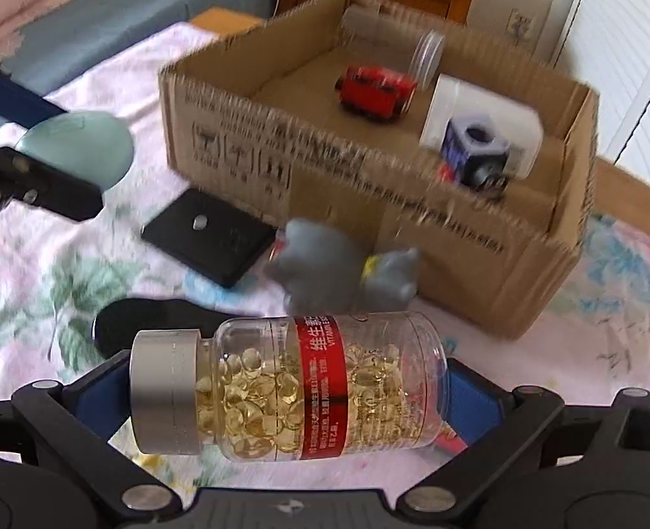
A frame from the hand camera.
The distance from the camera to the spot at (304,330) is 11.8 cm.
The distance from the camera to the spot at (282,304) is 25.4 cm.
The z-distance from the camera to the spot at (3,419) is 7.0 cm.
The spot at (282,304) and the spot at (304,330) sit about 13.8 cm from each other.
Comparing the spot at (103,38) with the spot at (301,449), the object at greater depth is the spot at (103,38).
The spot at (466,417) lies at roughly 10.9 cm from the camera.
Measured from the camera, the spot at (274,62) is 35.8 cm away.
